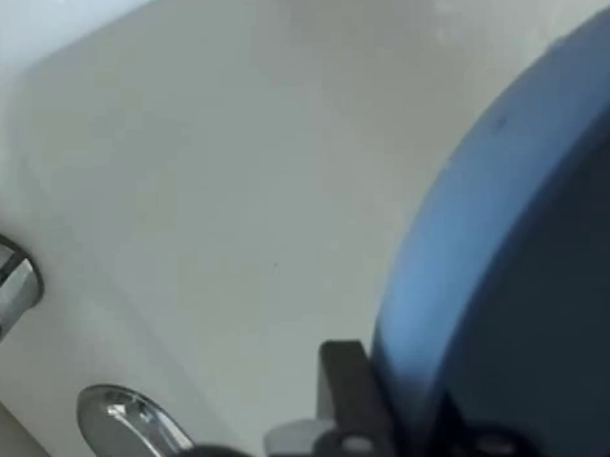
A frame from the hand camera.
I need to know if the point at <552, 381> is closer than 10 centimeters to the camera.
Nope.
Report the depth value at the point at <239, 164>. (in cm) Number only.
44.5
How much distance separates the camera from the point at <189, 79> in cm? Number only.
41.6
